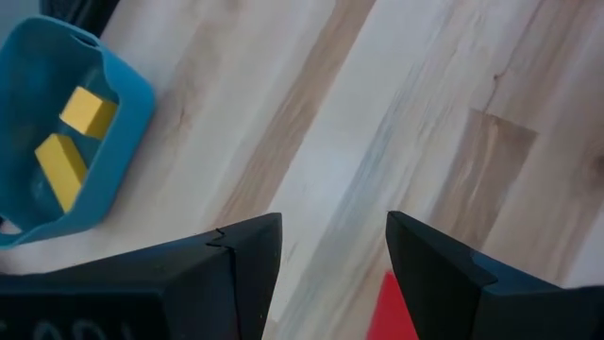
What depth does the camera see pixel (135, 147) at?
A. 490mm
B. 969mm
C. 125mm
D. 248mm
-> D
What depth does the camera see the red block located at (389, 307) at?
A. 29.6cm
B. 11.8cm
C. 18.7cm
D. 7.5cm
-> C
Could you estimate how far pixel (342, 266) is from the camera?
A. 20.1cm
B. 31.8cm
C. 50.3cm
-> A
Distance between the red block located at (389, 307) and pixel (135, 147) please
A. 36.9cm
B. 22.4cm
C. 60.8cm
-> B
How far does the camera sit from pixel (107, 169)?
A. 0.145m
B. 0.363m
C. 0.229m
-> C
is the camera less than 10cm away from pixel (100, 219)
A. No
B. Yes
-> A
